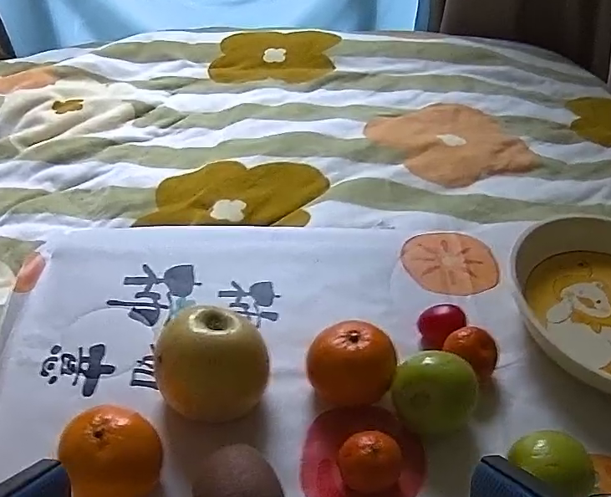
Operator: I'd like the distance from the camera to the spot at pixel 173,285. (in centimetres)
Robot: 48.6
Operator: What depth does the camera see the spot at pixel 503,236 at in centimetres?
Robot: 54.7
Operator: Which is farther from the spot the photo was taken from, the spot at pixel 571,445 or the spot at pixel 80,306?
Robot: spot at pixel 80,306
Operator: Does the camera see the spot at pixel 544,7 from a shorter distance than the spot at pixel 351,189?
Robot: no
